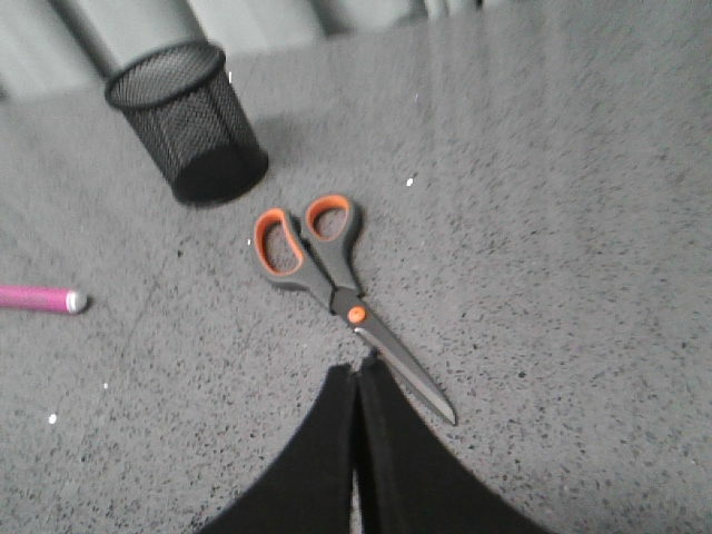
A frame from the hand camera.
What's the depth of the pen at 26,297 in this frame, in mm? 384 mm
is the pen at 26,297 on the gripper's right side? nope
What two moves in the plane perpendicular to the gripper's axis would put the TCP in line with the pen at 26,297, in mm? 230 mm to the left; 92 mm down
